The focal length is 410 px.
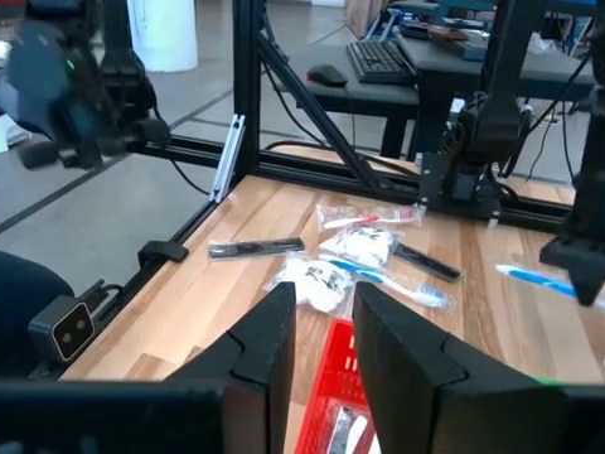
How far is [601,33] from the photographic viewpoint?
1.244ft

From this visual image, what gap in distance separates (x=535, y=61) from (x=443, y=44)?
22.0 centimetres

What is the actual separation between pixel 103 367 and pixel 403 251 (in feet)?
1.28

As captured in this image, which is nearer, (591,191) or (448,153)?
(591,191)

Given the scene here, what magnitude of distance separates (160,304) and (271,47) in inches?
16.03

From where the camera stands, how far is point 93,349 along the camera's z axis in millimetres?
393

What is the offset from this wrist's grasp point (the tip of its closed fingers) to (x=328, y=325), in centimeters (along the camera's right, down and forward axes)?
(2.2, 8.9, 33.7)

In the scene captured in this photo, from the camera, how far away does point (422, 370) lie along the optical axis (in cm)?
6.3

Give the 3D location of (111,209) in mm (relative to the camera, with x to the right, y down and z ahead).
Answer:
(-998, -89, 2085)

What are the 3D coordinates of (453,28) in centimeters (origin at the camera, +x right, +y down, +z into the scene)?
(43.2, -57.2, 118.9)

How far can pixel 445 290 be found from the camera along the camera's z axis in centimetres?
50.9

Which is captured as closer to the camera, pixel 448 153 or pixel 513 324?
pixel 513 324

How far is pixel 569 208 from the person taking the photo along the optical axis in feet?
2.19

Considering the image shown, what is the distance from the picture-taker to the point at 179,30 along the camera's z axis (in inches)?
155.80

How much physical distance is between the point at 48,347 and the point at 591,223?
0.52 metres

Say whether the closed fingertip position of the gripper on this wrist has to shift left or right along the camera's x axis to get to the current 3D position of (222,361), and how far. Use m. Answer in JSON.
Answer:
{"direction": "left", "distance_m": 0.018}

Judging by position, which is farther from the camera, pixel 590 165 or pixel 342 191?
pixel 342 191

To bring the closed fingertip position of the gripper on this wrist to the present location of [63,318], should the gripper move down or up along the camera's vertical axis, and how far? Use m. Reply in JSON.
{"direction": "down", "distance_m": 0.063}

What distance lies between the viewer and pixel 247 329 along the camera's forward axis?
0.07 metres

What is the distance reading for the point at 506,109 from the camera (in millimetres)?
562

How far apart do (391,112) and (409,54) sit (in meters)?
0.17

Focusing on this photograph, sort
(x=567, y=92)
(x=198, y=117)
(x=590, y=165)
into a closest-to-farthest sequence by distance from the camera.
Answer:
(x=590, y=165)
(x=567, y=92)
(x=198, y=117)

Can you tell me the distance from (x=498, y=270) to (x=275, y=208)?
328 mm

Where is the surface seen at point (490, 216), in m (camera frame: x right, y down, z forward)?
(0.287, -0.016, 0.635)

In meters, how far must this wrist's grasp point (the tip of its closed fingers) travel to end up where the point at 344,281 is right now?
0.38

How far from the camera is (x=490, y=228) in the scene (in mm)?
639

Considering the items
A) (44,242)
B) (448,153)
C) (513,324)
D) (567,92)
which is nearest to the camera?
(513,324)
